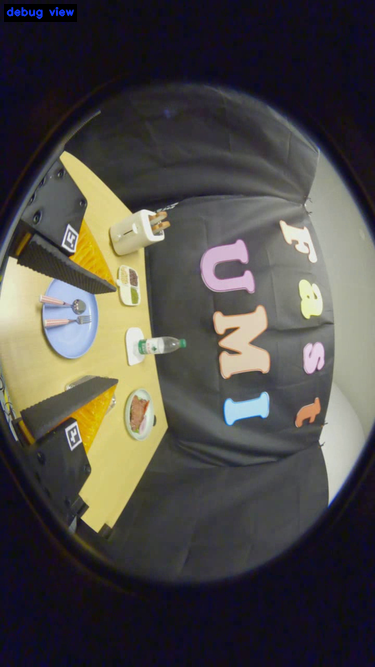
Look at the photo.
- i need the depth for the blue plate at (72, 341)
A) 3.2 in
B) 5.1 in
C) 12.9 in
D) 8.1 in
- C) 12.9 in
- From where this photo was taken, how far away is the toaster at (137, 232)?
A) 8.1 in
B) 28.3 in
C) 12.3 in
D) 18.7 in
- D) 18.7 in
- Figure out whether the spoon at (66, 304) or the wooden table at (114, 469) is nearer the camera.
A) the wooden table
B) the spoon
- B) the spoon
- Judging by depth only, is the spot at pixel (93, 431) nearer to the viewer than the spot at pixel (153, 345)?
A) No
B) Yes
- B) Yes
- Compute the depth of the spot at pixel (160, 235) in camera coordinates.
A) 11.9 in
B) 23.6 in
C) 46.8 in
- B) 23.6 in
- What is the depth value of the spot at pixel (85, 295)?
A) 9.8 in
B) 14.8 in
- B) 14.8 in
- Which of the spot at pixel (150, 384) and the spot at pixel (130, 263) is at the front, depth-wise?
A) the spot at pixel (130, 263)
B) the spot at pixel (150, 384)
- A) the spot at pixel (130, 263)
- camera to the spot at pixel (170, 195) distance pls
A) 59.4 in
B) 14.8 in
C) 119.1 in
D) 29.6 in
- D) 29.6 in
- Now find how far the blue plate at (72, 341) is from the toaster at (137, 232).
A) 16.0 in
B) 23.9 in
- A) 16.0 in
